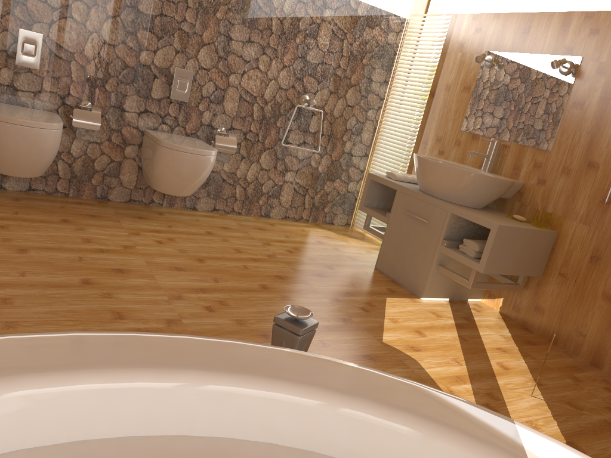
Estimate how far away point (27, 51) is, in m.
2.96
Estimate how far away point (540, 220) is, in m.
2.90
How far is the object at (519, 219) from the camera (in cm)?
301.9
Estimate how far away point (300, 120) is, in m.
3.80
